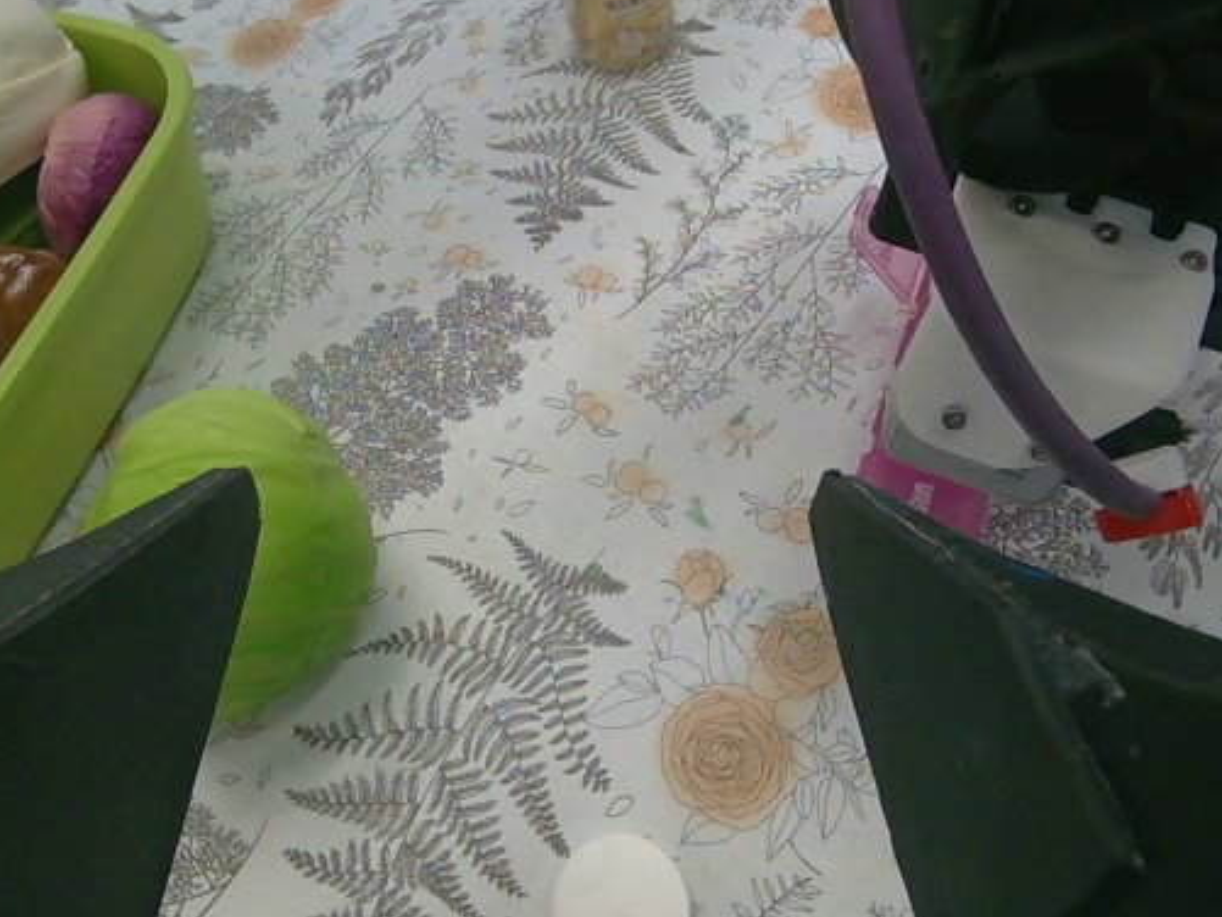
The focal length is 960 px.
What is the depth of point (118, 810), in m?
0.103
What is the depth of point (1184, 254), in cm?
21.6
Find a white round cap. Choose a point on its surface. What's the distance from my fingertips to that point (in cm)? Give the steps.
Where the fingertips would meet: at (535, 495), depth ~ 14.9 cm
White round cap: at (620, 903), depth ~ 27.2 cm
Ahead = object depth - fingertip depth = 27.2 - 14.9 = 12.3 cm
Right of the fingertips ~ 2.3 cm
Down from the fingertips ~ 13.2 cm
Distance = sqrt(ahead**2 + right**2 + down**2) = sqrt(12.3**2 + 2.3**2 + 13.2**2) = 18.2 cm
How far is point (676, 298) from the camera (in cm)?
38.3
